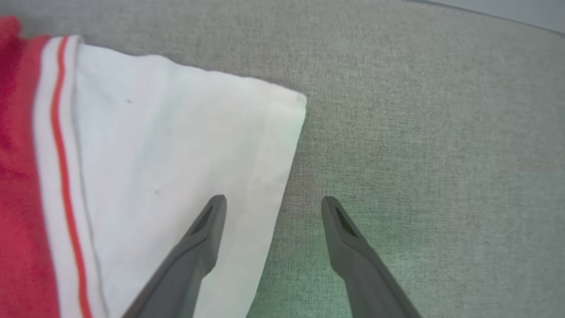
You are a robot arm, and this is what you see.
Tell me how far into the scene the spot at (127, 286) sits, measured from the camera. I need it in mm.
Somewhere near 108 millimetres.

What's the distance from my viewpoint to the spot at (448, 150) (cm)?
It's 15.1 centimetres away.

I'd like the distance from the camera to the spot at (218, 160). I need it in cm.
Its depth is about 12.3 centimetres.

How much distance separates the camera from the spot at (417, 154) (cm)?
Its depth is about 14.6 centimetres.

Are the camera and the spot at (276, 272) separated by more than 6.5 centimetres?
Yes.

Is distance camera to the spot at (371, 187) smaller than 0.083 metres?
No.

